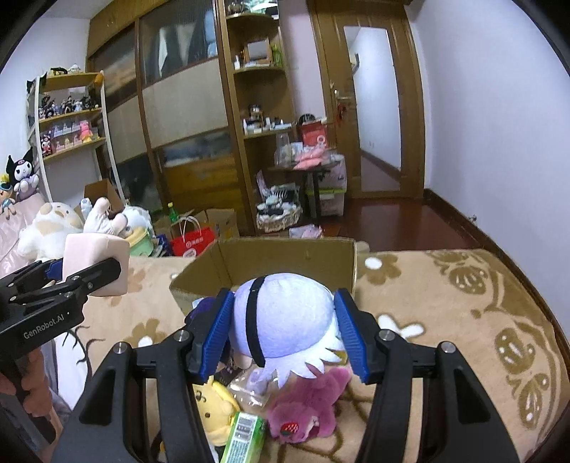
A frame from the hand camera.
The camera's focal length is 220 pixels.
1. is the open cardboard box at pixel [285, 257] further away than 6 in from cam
yes
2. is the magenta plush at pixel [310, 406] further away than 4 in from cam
yes
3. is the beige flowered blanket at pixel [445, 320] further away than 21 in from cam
no
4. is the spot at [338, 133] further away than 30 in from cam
yes
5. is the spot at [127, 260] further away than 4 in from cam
yes
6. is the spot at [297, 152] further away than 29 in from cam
yes
